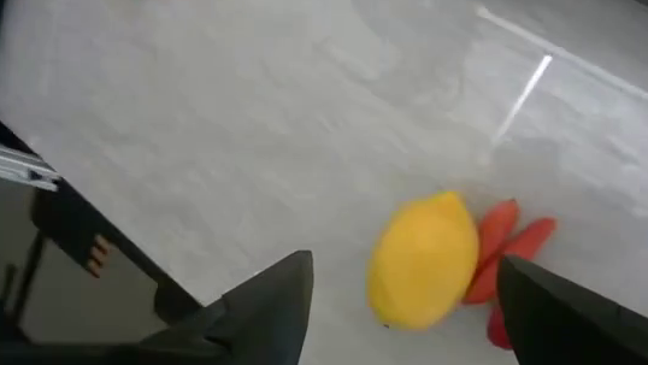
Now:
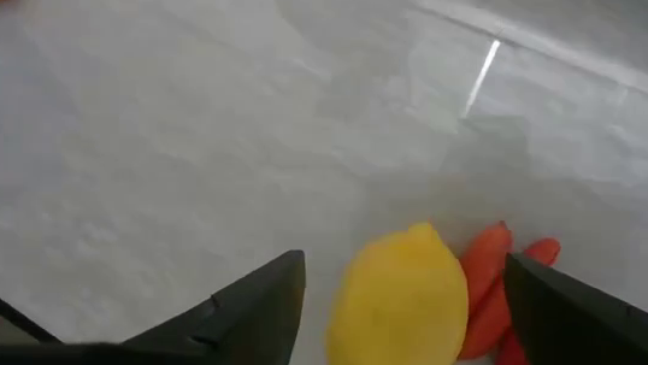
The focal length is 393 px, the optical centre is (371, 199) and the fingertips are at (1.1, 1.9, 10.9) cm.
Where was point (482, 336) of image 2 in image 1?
[482, 288]
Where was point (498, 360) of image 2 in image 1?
[495, 307]
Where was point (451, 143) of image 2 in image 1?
[485, 139]
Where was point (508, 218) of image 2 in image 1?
[520, 198]
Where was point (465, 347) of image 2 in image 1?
[468, 294]
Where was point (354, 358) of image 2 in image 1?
[387, 279]
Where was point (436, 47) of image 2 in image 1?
[493, 62]
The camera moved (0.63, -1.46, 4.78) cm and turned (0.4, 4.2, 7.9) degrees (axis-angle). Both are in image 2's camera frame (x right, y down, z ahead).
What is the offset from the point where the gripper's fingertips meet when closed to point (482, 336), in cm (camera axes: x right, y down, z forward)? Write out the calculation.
In image 1: (482, 288)
Lens distortion: small
Without the rotation = (482, 288) rotated by (-0.4, -4.2, -7.9) degrees = (463, 275)
Disparity in y = 275 - 336 = -61 px
Pixels from centre = 275 - 199 = 76 px
Depth = (focal length * move down - pixels from centre * move ahead) / disparity = (393 * (-1.46) - 76 * 4.78) / (-61) = (-573.78 - 363.28) / (-61) = -937.06 / (-61) = 15.4 cm
Right of the camera = (x - centre x) * depth / focal length = (482 - 371) * 15.4 / 393 = 4.3 cm
Down from the camera = (y - centre y) * depth / focal length = (336 - 199) * 15.4 / 393 = 5.4 cm
Offset = (right, down, depth) - fingertips = (4.3, 5.4, 15.4) - (1.1, 1.9, 10.9) = (3.2, 3.5, 4.5) cm
Would the fingertips close on that exact spot? no
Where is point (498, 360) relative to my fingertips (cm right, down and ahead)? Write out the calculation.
In image 1: (495, 307)
Lens distortion: small
Without the rotation = (495, 307) rotated by (-0.4, -4.2, -7.9) degrees = (478, 292)
Disparity in y = 292 - 360 = -68 px
Pixels from centre = 292 - 199 = 93 px
Depth = (focal length * move down - pixels from centre * move ahead) / disparity = (393 * (-1.46) - 93 * 4.78) / (-68) = (-573.78 - 444.54) / (-68) = -1018.32 / (-68) = 15.0 cm
Right of the camera = (x - centre x) * depth / focal length = (498 - 371) * 15.0 / 393 = 4.8 cm
Down from the camera = (y - centre y) * depth / focal length = (360 - 199) * 15.0 / 393 = 6.1 cm
Offset = (right, down, depth) - fingertips = (4.8, 6.1, 15.0) - (1.1, 1.9, 10.9) = (3.7, 4.2, 4.1) cm
Would the fingertips close on that exact spot? no
